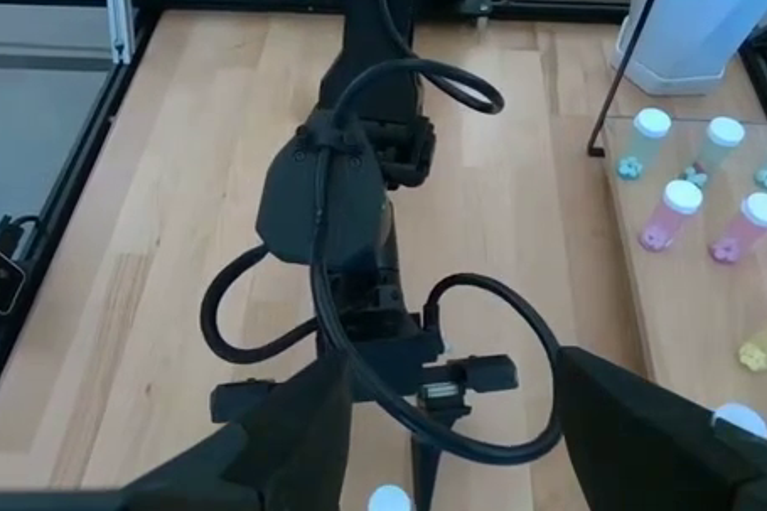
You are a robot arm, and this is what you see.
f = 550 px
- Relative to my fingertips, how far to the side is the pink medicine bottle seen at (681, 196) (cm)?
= 19.7 to the right
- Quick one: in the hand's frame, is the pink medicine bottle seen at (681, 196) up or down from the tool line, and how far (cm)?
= 3.3 down
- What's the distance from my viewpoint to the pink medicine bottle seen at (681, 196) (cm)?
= 40.3
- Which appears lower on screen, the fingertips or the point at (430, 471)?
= the point at (430, 471)
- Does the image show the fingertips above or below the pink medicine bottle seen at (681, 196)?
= below
